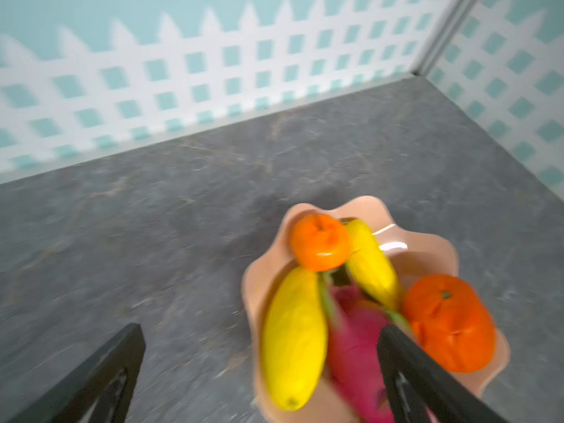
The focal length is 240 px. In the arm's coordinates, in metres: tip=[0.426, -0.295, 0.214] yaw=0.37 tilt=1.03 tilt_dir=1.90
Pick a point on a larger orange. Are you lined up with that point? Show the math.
Larger orange: pixel (448, 316)
Where the gripper would land if it went straight down: (245, 356)
Error right in the picture: about 0.173 m
Error up in the picture: about 0.023 m
Picture right, in the arm's axes = (cos(yaw), sin(yaw)) = (cos(0.37), sin(0.37)) = (0.932, 0.362)
Picture up, in the arm's axes = (-sin(yaw), cos(yaw)) = (-0.362, 0.932)
Move = error right * picture right + error up * picture up = 0.173 * (0.932, 0.362) + 0.023 * (-0.362, 0.932) = (0.153, 0.084) m
Target = tip + move = (0.426, -0.295) + (0.153, 0.084) = (0.579, -0.211) m
Distance to move = sqrt(0.153^2 + 0.084^2) = 0.175 m
Lined up (within 0.02 m)? 0.175 >= 0.02, so no
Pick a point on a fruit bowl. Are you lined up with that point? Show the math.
Fruit bowl: pixel (422, 254)
Where the gripper would land if it went straight down: (245, 356)
Error right in the picture: about 0.212 m
Error up in the picture: about 0.096 m
Picture right, in the arm's axes = (cos(yaw), sin(yaw)) = (cos(0.37), sin(0.37)) = (0.932, 0.362)
Picture up, in the arm's axes = (-sin(yaw), cos(yaw)) = (-0.362, 0.932)
Move = error right * picture right + error up * picture up = 0.212 * (0.932, 0.362) + 0.096 * (-0.362, 0.932) = (0.163, 0.166) m
Target = tip + move = (0.426, -0.295) + (0.163, 0.166) = (0.589, -0.129) m
Distance to move = sqrt(0.163^2 + 0.166^2) = 0.233 m
Lined up (within 0.02 m)? 0.233 >= 0.02, so no
